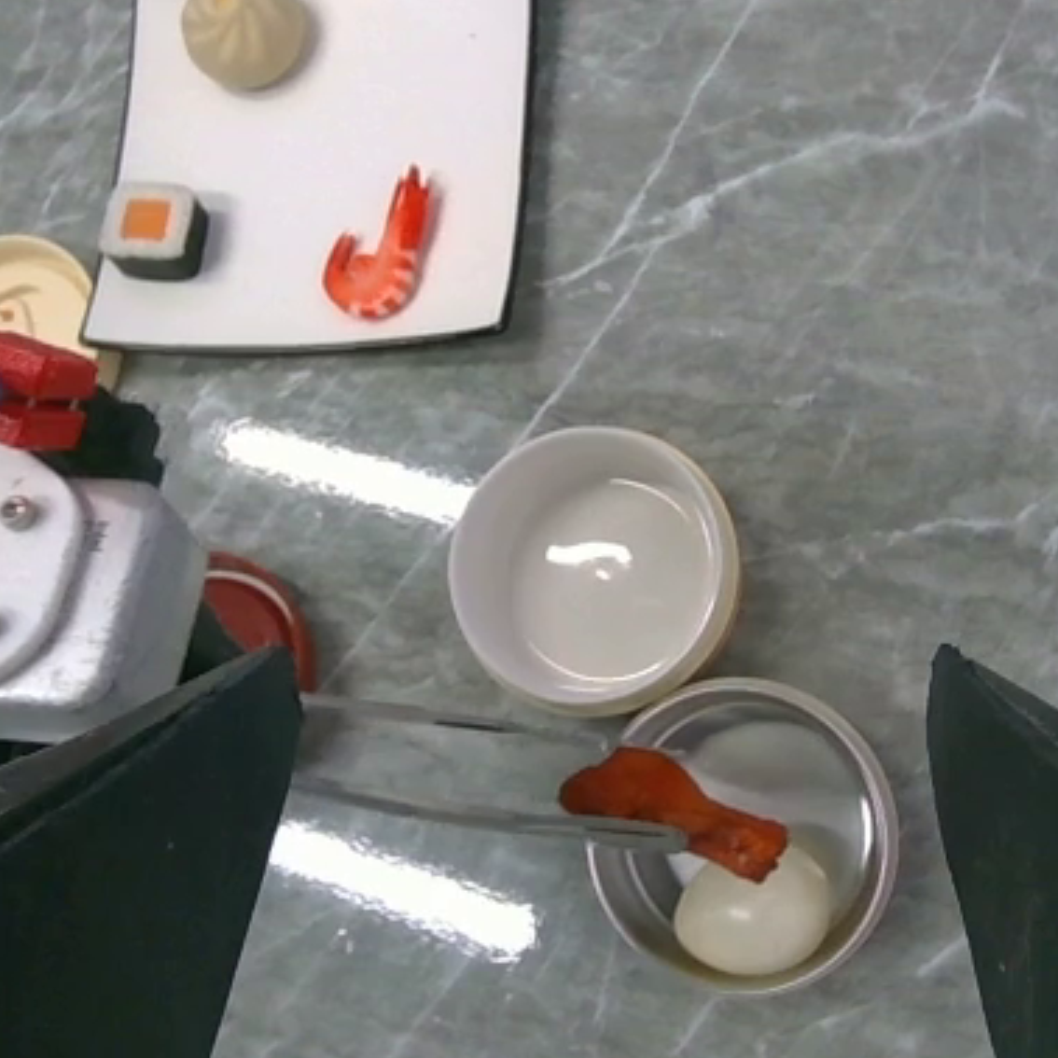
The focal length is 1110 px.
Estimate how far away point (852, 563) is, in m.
0.47
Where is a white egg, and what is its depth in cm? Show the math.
Pixel: (740, 925)
Endpoints: (675, 932), (829, 900)
Span in pixels = √((829 - 675)² + (932 - 900)²) = 157 px
Actual span ≈ 5.8 cm
Distance from the camera = focal length · actual span / span in pixels = 1110 · 5.8 / 157 = 41.0 cm
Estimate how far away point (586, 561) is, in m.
0.47
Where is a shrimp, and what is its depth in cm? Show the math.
Pixel: (373, 286)
Endpoints: (339, 304), (426, 217)
Span in pixels = √((426 - 339)² + (304 - 217)²) = 123 px
Actual span ≈ 5.7 cm
Distance from the camera = focal length · actual span / span in pixels = 1110 · 5.7 / 123 = 51.4 cm
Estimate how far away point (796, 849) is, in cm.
41.3
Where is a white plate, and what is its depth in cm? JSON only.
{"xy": [415, 71], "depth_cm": 53.3}
